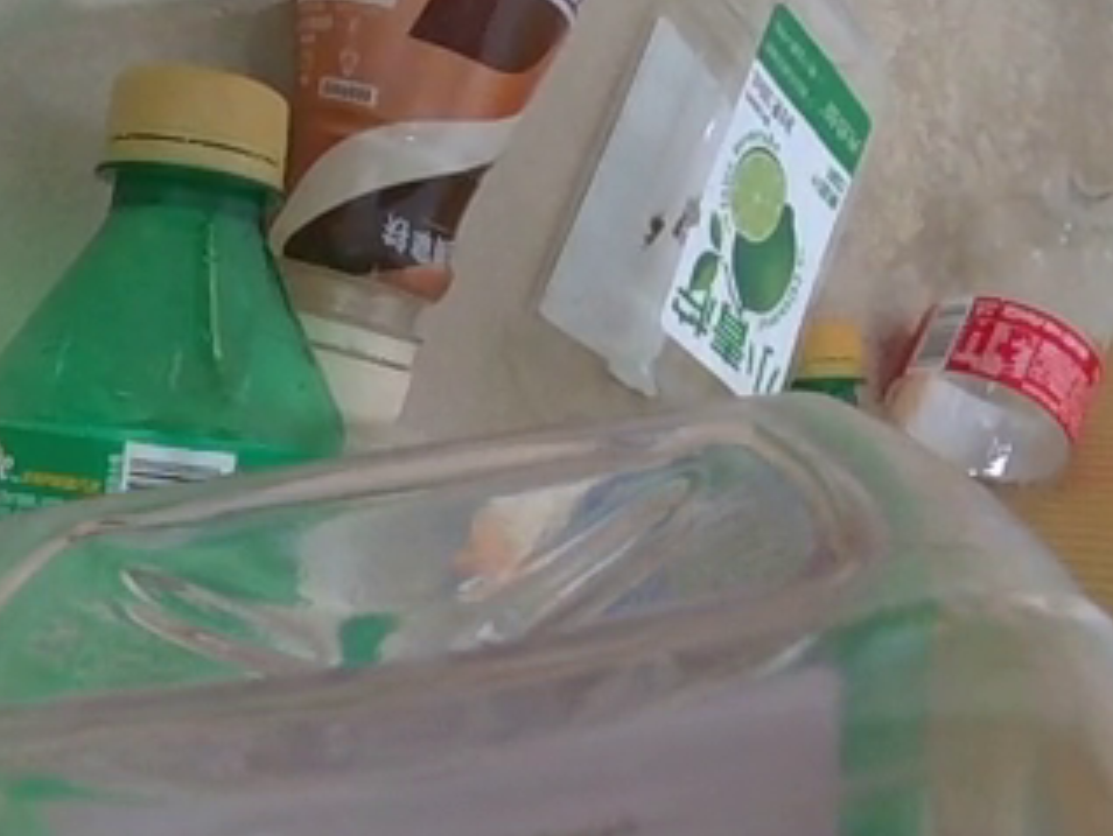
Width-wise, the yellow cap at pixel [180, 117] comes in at 0.6 inches.
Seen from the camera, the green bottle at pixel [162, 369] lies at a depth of 8.3 inches.
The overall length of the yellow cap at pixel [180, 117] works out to 1.2 inches.
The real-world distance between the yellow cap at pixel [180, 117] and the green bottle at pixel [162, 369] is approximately 1.7 inches.
